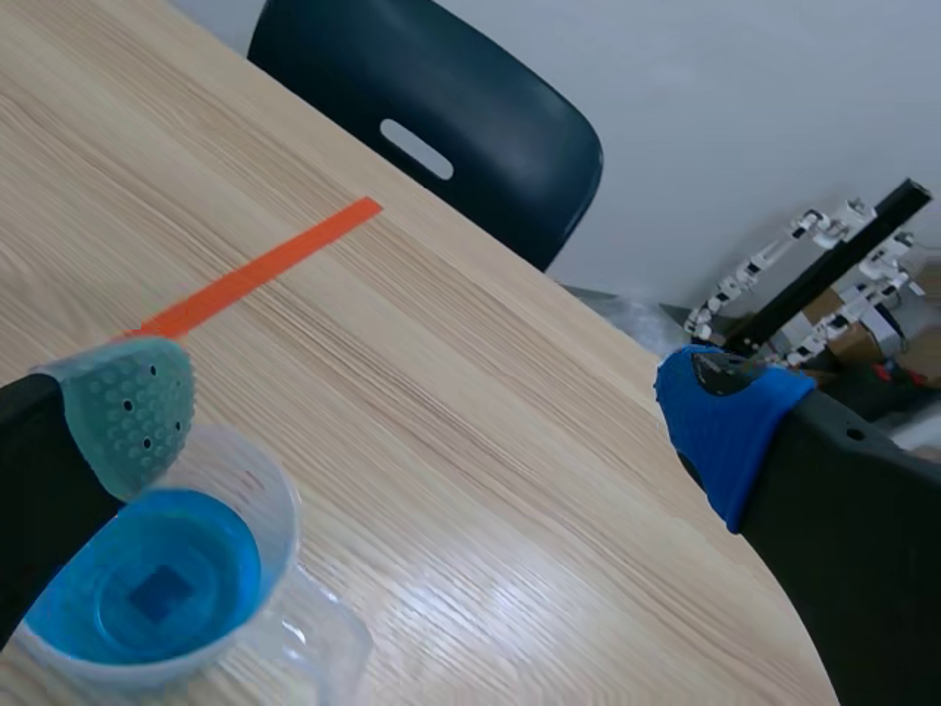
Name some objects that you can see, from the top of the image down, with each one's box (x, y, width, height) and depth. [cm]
dark blue chair: [248, 0, 355, 271]; 60.3 cm
orange tape strip: [124, 197, 258, 141]; 34.3 cm
cardboard box: [803, 288, 41, 39]; 168.1 cm
cardboard box: [828, 322, 57, 44]; 178.2 cm
clear plastic measuring cup: [18, 425, 354, 281]; 26.0 cm

